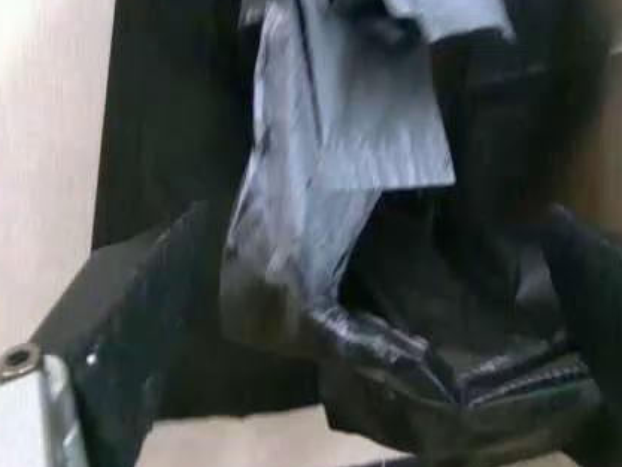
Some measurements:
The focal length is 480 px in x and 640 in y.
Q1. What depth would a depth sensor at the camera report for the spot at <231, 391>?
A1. 13.8 in

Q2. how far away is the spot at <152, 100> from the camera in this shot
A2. 9.0 in

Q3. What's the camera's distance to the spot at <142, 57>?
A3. 8.7 in

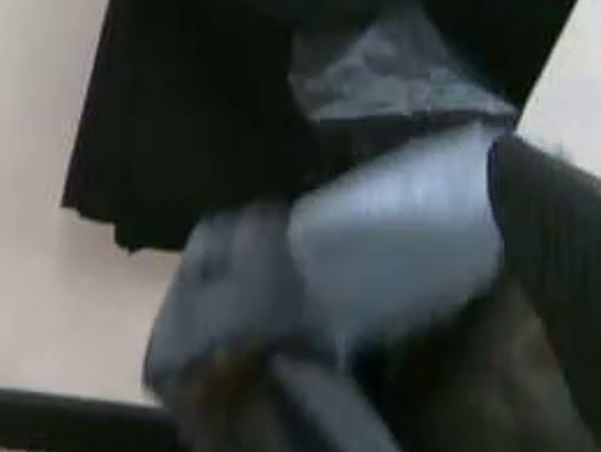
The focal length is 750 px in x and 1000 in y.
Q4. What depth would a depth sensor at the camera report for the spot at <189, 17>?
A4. 18.4 in

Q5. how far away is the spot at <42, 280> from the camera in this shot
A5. 23.5 in

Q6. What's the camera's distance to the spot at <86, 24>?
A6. 20.4 in

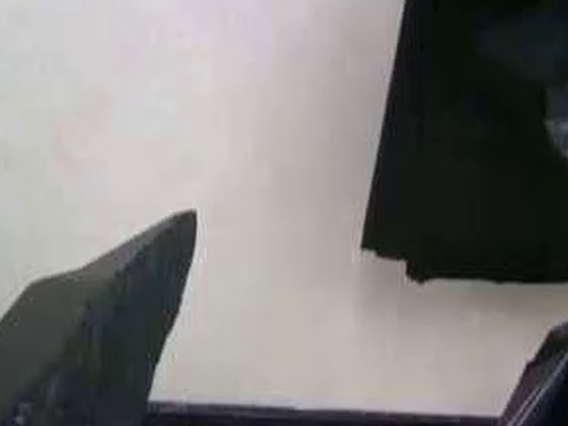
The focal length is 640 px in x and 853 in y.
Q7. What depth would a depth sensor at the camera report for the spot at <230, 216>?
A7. 23.8 in

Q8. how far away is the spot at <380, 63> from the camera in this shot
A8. 21.4 in

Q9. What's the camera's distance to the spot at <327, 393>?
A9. 26.6 in

